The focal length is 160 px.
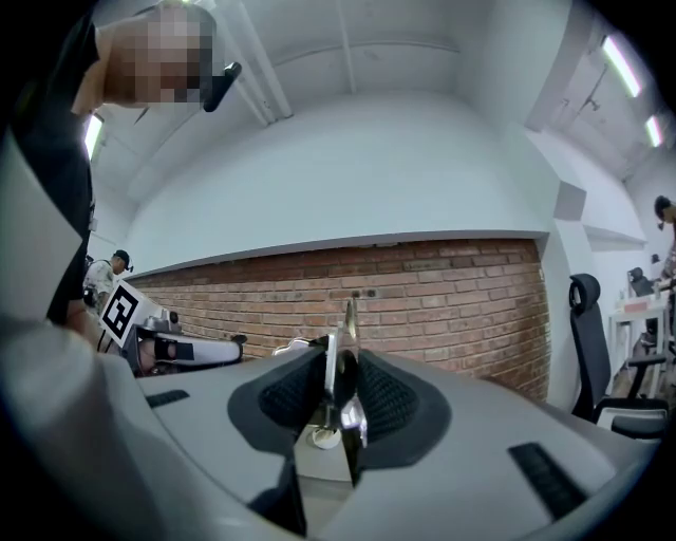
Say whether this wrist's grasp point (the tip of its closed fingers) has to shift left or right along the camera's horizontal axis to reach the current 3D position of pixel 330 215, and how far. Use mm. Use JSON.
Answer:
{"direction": "left", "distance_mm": 42}

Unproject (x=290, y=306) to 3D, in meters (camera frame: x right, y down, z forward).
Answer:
(-0.253, 0.184, 0.782)

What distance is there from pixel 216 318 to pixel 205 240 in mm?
521

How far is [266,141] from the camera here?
3.401 feet

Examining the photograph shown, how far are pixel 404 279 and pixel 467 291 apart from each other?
1.047 ft

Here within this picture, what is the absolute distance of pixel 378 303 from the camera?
0.709 meters

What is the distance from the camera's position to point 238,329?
0.809 metres

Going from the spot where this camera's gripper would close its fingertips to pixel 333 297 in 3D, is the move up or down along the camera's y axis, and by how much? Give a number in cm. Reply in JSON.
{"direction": "down", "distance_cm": 7.5}

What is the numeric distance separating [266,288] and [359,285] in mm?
508

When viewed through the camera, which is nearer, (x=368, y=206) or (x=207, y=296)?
(x=368, y=206)

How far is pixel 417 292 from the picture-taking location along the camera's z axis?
687mm

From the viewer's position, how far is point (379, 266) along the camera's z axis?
0.752 metres

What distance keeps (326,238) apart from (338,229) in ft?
0.209

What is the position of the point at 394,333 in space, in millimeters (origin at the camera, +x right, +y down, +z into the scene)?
(238, 277, 660)

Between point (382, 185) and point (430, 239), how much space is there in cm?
34.5

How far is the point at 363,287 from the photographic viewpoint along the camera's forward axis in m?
0.741

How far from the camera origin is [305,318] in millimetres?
754

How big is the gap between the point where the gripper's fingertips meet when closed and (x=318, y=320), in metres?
0.667

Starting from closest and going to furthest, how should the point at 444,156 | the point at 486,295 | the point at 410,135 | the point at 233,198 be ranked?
the point at 486,295 < the point at 444,156 < the point at 410,135 < the point at 233,198

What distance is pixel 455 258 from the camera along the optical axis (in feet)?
2.257

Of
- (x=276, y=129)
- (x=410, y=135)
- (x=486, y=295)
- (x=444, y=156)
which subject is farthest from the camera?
(x=276, y=129)

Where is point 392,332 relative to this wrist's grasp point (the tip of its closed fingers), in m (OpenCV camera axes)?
(0.236, 0.219, 0.556)

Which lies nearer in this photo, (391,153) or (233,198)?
(391,153)

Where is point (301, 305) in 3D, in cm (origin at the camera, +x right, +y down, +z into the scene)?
(-19.5, 17.5, 77.4)

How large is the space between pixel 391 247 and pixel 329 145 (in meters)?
0.769

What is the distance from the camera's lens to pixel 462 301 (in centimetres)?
63.2

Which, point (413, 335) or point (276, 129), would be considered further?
point (276, 129)
